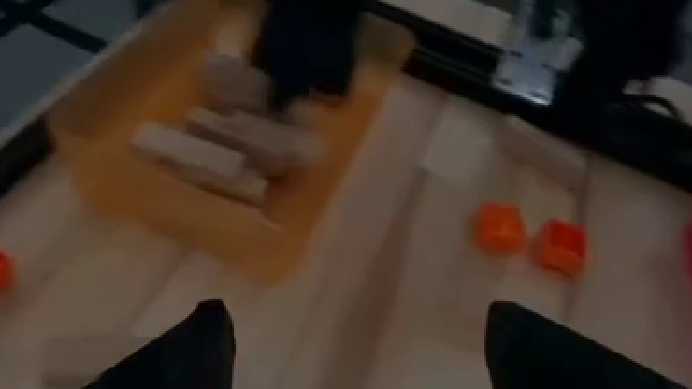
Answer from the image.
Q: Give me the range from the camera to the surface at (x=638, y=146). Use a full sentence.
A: Looking through the camera, the surface at (x=638, y=146) is about 56.8 cm away.
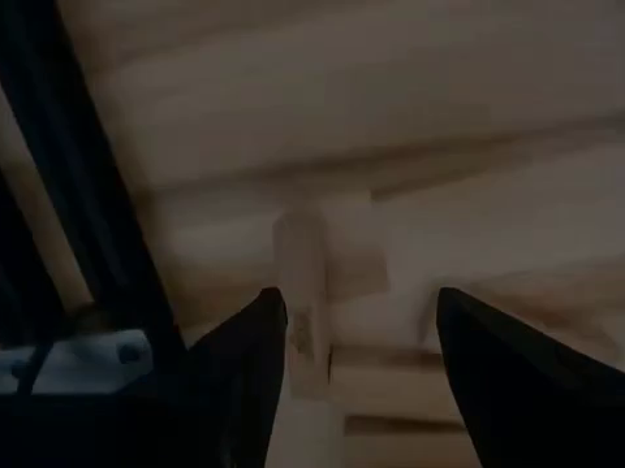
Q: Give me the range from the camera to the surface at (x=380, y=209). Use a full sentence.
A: Looking through the camera, the surface at (x=380, y=209) is about 17.1 cm away.
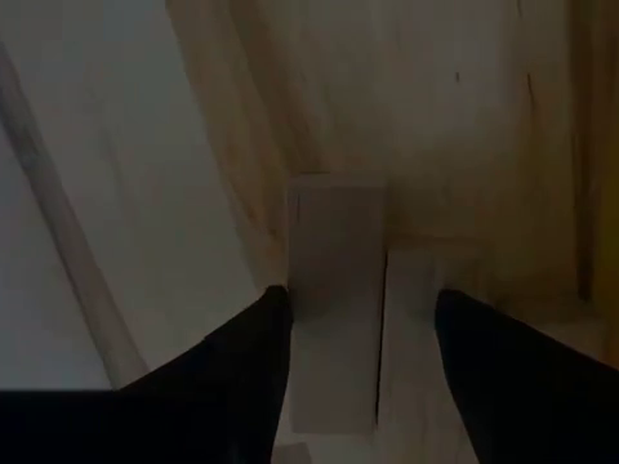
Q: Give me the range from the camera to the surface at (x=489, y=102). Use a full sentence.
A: Looking through the camera, the surface at (x=489, y=102) is about 9.5 cm away.
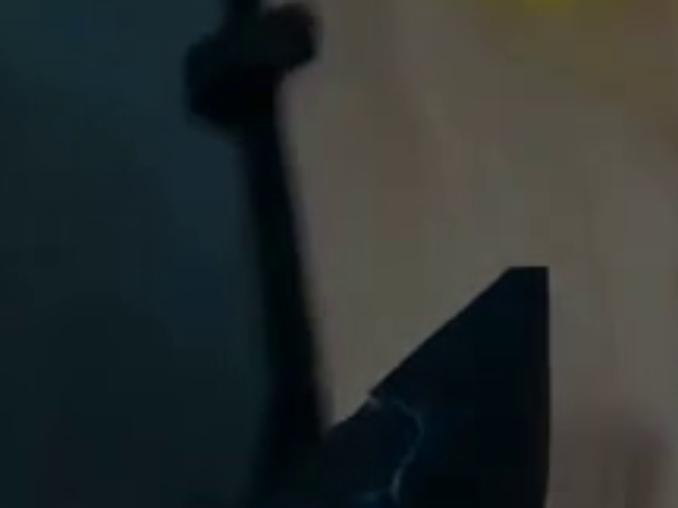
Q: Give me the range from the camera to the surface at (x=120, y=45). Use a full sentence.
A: Looking through the camera, the surface at (x=120, y=45) is about 46.4 cm away.
